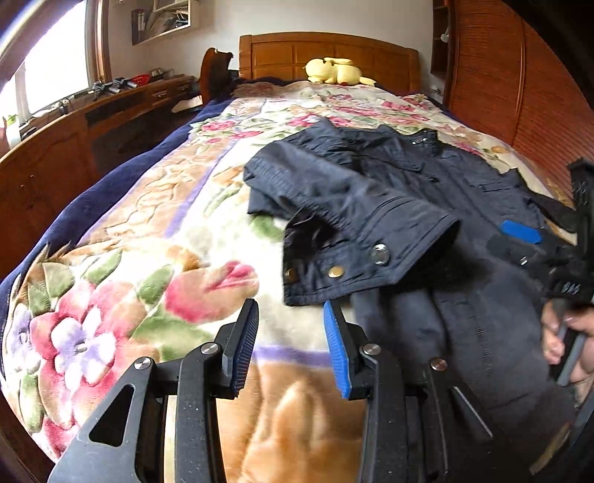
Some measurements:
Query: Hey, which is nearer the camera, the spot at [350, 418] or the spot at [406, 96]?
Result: The spot at [350, 418]
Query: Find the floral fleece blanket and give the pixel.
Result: [149, 230]
